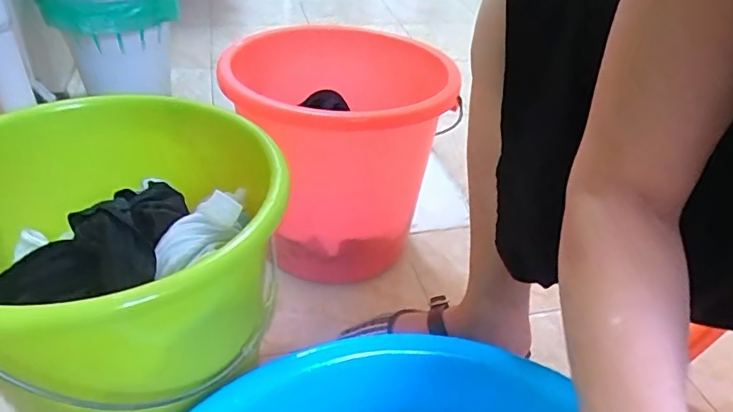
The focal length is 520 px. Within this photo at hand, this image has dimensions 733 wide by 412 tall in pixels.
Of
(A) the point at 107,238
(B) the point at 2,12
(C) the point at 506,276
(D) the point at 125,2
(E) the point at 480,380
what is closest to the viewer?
(A) the point at 107,238

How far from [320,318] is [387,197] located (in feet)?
0.68

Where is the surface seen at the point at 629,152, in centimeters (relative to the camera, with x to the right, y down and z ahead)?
(15.5, -3.1, 30.6)

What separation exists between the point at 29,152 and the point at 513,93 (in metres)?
0.45

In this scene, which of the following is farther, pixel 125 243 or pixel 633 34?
pixel 125 243

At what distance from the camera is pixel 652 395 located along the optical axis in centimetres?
26.3

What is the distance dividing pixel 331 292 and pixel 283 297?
0.07m

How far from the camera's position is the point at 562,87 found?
16.51 inches

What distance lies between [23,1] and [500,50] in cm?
91.7

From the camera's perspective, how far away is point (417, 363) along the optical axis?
0.49 metres

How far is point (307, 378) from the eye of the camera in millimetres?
471

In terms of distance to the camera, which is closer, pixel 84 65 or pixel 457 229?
pixel 457 229

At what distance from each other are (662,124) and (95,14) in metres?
0.95

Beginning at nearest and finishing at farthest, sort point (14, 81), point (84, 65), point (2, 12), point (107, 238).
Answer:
point (107, 238)
point (2, 12)
point (14, 81)
point (84, 65)

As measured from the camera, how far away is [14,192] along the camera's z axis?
1.695 feet

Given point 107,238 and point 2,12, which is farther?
point 2,12

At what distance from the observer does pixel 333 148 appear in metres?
0.59

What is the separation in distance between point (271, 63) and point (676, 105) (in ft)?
1.93

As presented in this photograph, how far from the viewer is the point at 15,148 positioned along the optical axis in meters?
0.49

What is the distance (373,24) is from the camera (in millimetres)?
1734

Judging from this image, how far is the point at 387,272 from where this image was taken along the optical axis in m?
0.79

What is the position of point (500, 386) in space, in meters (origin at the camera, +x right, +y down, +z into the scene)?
(0.126, 0.170, 0.487)

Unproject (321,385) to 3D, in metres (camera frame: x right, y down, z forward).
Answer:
(-0.042, 0.167, 0.481)
